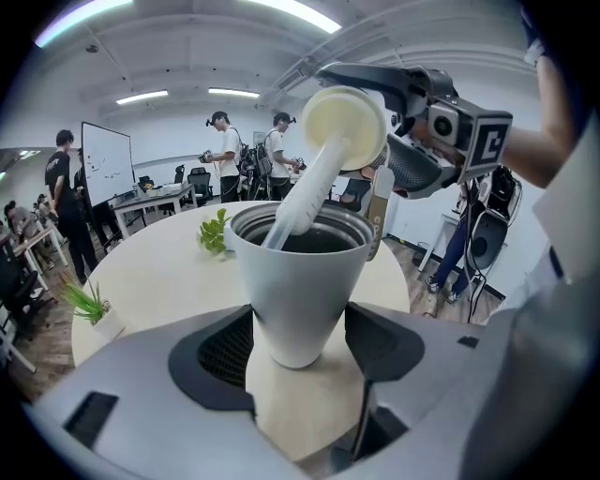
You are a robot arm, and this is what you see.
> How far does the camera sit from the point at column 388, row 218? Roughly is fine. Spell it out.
two thousand eighty-nine millimetres
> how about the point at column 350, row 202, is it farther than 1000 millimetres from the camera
yes
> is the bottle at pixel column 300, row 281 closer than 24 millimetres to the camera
no
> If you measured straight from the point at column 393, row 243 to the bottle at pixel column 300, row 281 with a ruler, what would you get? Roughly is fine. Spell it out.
two thousand four hundred two millimetres
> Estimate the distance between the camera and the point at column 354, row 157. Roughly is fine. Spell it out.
one hundred twenty-five millimetres
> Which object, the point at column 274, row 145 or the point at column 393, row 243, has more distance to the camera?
the point at column 393, row 243
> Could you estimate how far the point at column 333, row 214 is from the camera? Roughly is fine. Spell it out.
ninety-nine millimetres
